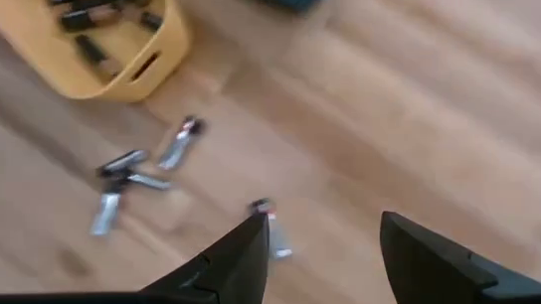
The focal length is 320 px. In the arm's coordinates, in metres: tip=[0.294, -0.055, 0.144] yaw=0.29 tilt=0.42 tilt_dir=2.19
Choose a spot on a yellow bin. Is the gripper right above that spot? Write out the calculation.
Yellow bin: pixel (149, 52)
Where the gripper would land: (337, 200)
Error right in the image: about -0.132 m
Error up in the image: about 0.107 m
Image right, in the arm's axes = (cos(yaw), sin(yaw)) = (cos(0.29), sin(0.29)) = (0.958, 0.286)
Image up, in the arm's axes = (-sin(yaw), cos(yaw)) = (-0.286, 0.958)
Move = error right * image right + error up * image up = -0.132 * (0.958, 0.286) + 0.107 * (-0.286, 0.958) = (-0.157, 0.065) m
Goal = tip + move = (0.294, -0.055) + (-0.157, 0.065) = (0.137, 0.010) m
Length of the move = sqrt((-0.157)^2 + 0.065^2) = 0.170 m
Lined up (within 0.02 m)? 0.170 >= 0.02, so no
